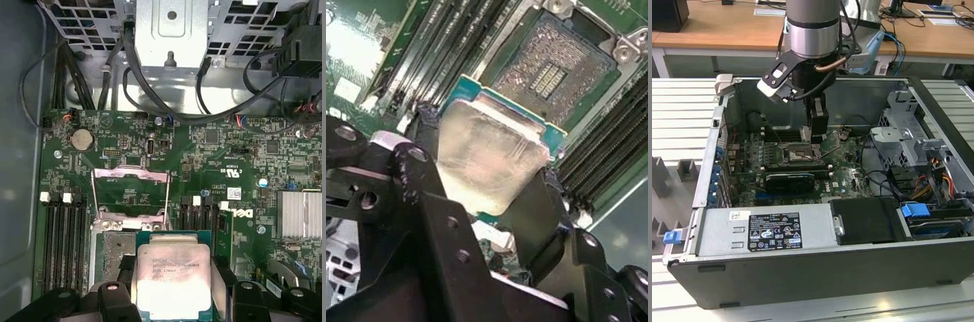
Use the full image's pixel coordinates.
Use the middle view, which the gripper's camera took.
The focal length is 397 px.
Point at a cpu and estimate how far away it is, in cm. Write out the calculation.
Location: (489, 154)
Edges: (439, 126), (530, 179)
Apparent size = √((530 − 439)² + (179 − 126)²) = 105 px
Actual size ≈ 4.0 cm
Depth = focal length × actual size / apparent size = 397 × 4.0 / 105 = 15.1 cm
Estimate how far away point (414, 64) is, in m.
0.220
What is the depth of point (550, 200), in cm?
13.6
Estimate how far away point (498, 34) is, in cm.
21.1
